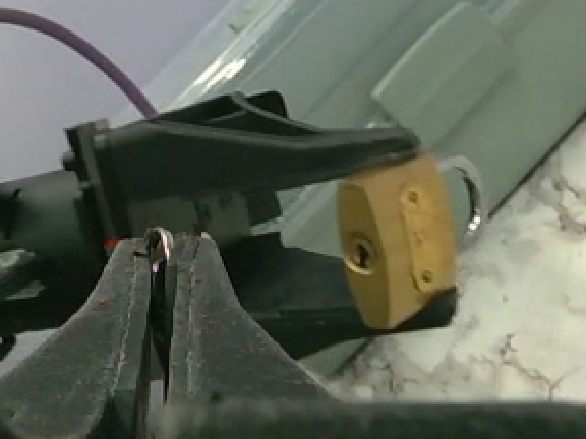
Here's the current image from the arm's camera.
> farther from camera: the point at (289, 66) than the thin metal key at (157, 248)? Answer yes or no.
yes
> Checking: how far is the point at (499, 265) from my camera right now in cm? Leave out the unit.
53.7
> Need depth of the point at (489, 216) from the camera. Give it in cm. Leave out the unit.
58.3
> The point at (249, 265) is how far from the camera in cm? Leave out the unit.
26.6
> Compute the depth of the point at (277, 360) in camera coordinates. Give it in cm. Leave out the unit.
9.0
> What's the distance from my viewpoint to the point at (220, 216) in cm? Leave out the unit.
27.8
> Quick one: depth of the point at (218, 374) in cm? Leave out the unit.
8.5
